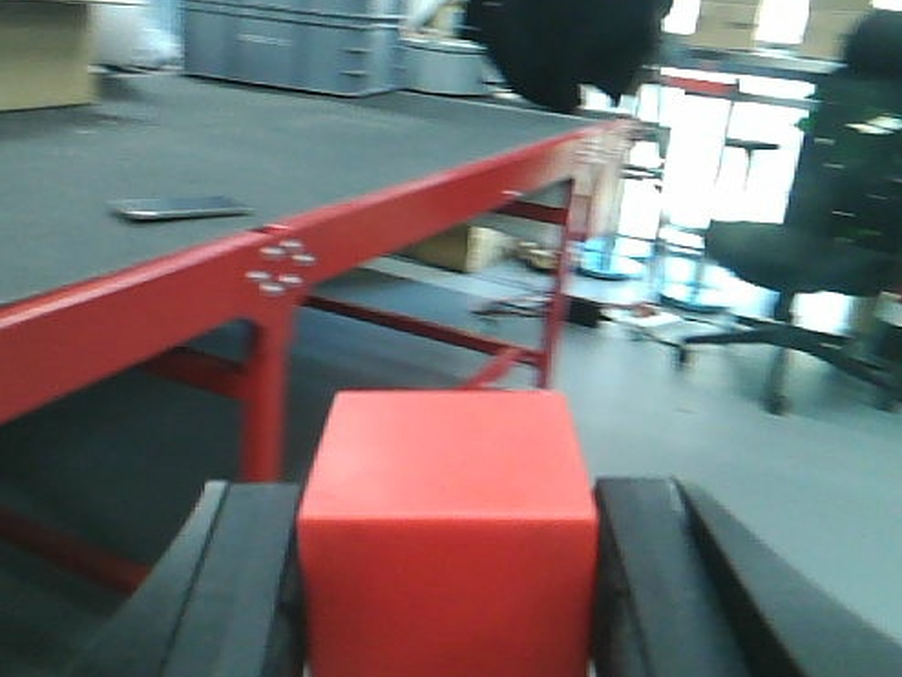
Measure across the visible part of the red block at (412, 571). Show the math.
Real span ≈ 3.3 cm
Opposite edges: (304, 571), (594, 571)
Span in the image = 594 - 304 = 290 px
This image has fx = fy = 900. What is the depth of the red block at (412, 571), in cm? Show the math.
Distance = focal length × real span / span in the image = 900 × 3.3 / 290 = 10.2 cm
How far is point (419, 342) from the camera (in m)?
3.031
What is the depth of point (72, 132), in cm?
164.4
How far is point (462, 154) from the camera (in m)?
1.781
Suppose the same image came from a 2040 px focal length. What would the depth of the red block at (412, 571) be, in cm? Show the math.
Distance = focal length × real span / span in the image = 2040 × 3.3 / 290 = 23.2 cm
